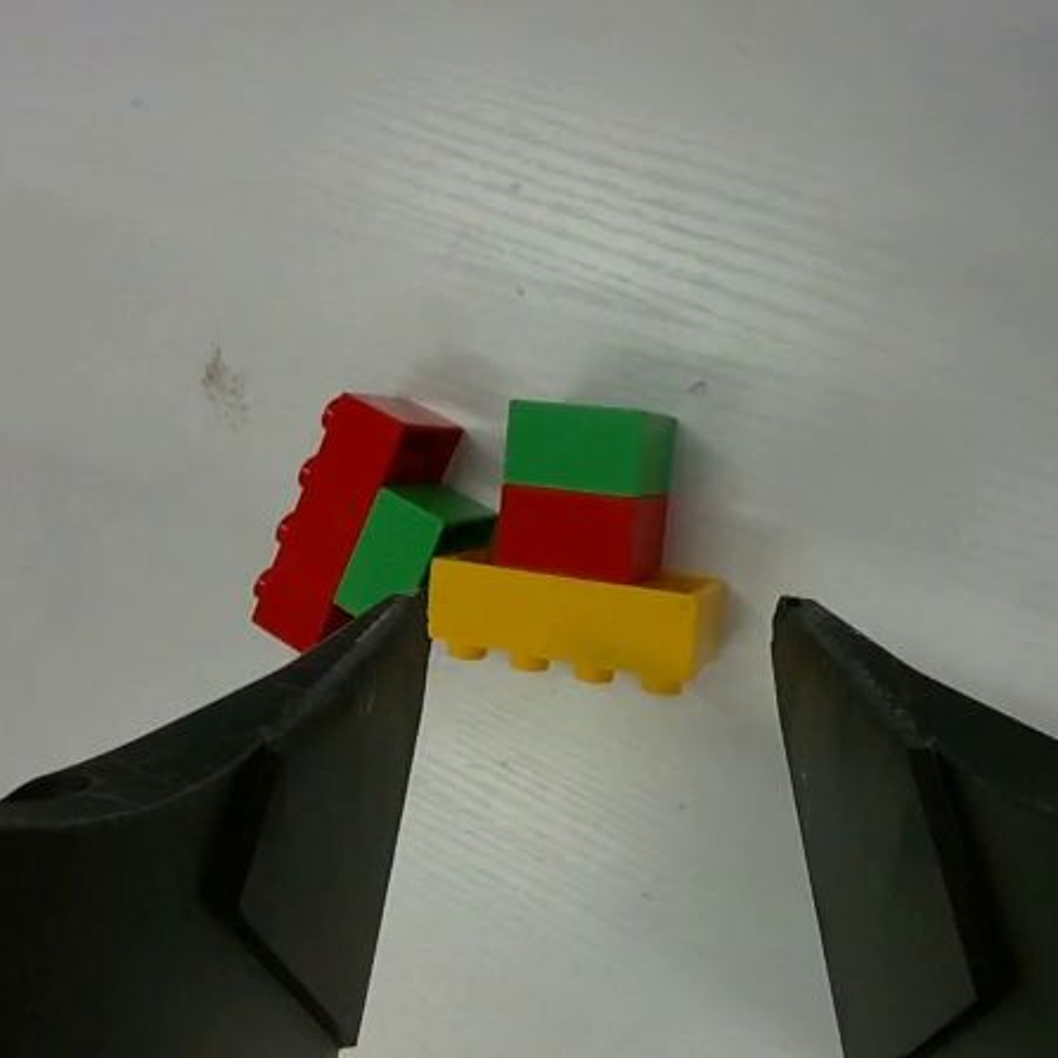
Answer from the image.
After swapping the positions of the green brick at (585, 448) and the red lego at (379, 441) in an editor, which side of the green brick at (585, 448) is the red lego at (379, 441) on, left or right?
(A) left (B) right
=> B
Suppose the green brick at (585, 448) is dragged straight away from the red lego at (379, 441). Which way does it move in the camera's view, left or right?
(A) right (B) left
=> A
